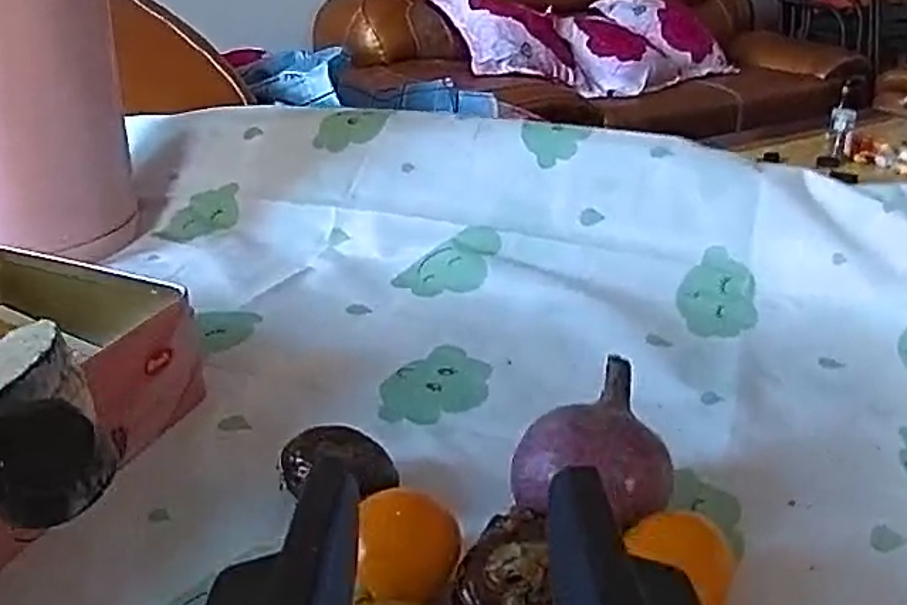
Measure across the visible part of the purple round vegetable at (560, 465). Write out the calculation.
Real span ≈ 4.6 cm
Edges: (511, 487), (648, 428)
Span in pixels = sqrt((648 - 511)^2 + (487 - 428)^2) = 149 px
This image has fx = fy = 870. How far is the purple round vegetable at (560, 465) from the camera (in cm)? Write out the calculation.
Depth = focal length * real span / span in pixels = 870 * 4.6 / 149 = 26.9 cm
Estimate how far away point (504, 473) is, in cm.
31.3
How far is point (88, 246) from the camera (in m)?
0.492
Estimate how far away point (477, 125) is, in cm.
54.0
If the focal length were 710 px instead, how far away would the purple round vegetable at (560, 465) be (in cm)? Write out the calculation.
Depth = focal length * real span / span in pixels = 710 * 4.6 / 149 = 21.9 cm
